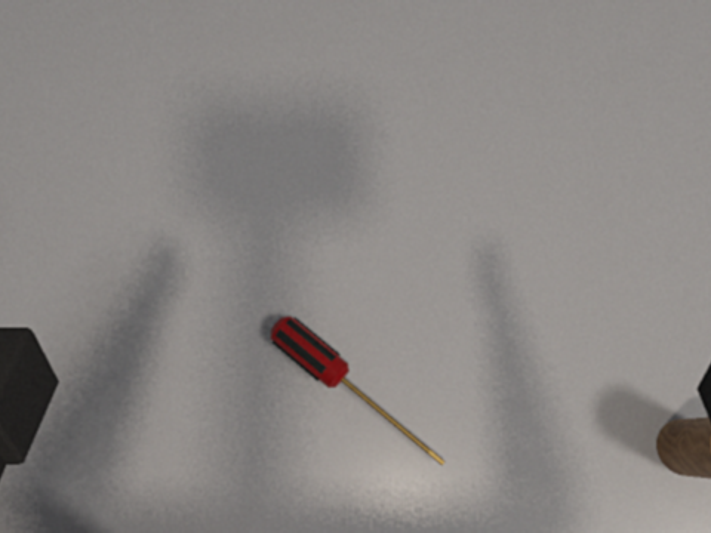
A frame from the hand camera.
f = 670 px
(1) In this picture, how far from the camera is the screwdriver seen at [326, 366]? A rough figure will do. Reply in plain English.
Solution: 37 cm.
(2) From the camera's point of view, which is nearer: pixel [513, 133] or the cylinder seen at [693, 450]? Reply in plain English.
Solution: It looks like the cylinder seen at [693, 450] is nearer.
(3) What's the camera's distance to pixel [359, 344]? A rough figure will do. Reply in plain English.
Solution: Its depth is about 39 cm.
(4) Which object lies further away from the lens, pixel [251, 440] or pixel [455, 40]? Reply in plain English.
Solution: Pixel [455, 40] lies farther out.
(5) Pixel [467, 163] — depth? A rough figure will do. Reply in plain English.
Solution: About 42 cm from the camera.
